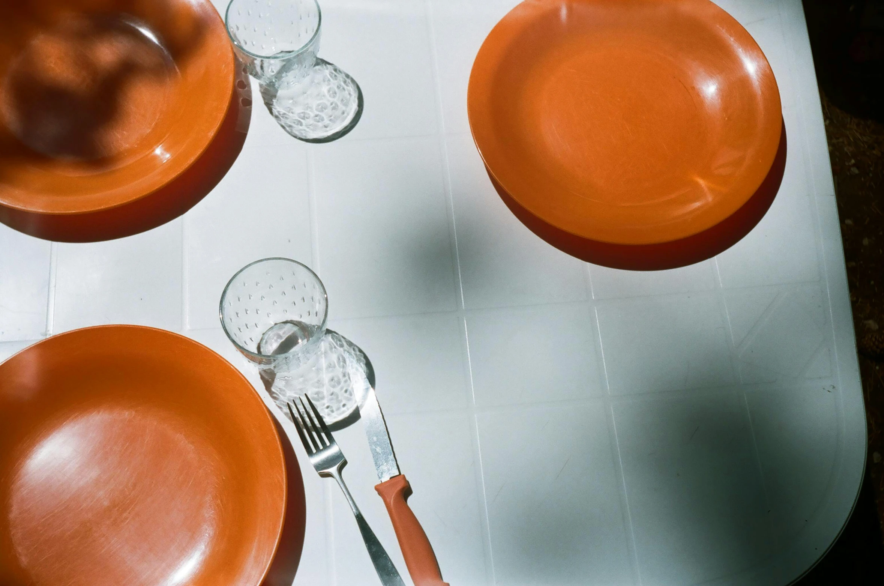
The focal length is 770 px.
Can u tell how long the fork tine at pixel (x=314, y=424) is 4.5 cm
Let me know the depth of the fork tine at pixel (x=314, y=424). 62.1 cm
